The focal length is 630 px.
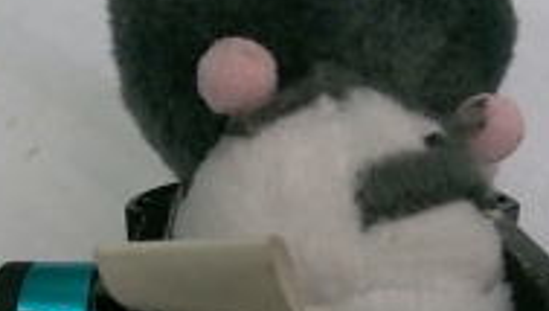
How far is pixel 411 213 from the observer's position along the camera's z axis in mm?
66

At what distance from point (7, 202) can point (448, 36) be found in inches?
6.19

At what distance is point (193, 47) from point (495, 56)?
0.123 ft

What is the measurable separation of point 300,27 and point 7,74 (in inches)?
6.84

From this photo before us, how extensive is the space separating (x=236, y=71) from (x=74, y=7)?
0.18 metres

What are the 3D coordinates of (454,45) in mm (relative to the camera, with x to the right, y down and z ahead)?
(21, -13, 75)

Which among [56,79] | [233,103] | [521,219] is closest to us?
[233,103]

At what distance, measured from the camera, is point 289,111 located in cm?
6.8

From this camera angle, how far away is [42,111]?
20.6 cm

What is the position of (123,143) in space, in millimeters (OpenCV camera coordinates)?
(-47, -3, 197)

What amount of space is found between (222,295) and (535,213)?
0.431 ft

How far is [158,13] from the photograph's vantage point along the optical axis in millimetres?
72

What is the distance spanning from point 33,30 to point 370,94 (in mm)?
184

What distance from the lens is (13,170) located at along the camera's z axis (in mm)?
196

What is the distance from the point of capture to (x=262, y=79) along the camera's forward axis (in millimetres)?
67

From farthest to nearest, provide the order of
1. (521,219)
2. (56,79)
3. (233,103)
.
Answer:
(56,79), (521,219), (233,103)

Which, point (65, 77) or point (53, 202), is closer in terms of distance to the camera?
point (53, 202)

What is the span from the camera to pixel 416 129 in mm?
70

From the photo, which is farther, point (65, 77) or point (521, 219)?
point (65, 77)

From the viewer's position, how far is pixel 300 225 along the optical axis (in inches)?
2.51

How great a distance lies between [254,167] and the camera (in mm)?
66

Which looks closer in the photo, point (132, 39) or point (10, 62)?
point (132, 39)

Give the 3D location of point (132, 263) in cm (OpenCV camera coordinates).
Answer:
(-1.5, 1.2, 6.7)
